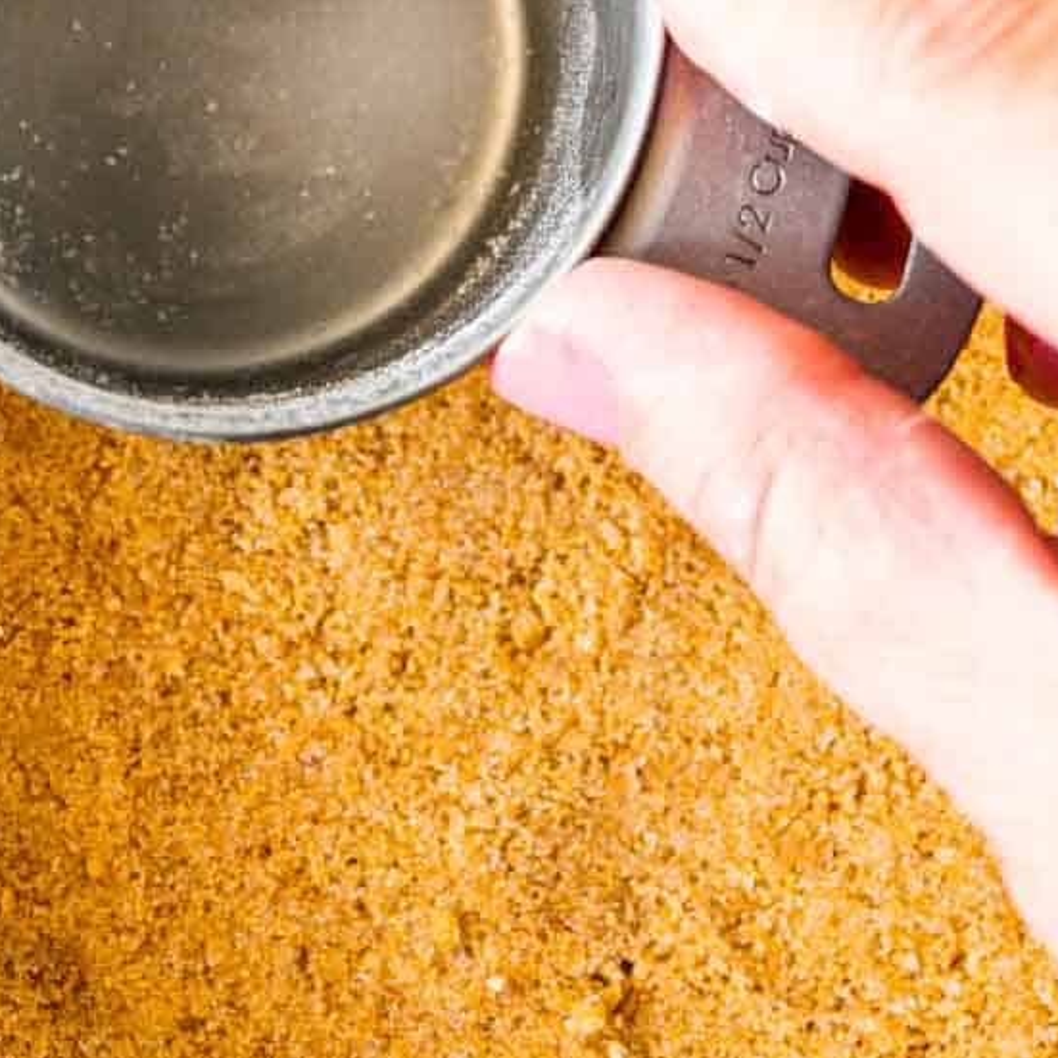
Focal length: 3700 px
how far away is the metal measuring cup near x=264, y=20 from the measuring cup handle near x=778, y=231
(Unit: cm) Don't use digits. Six centimetres.
What is the depth value of the metal measuring cup near x=264, y=20 in cm? Don't use digits. Thirty centimetres.
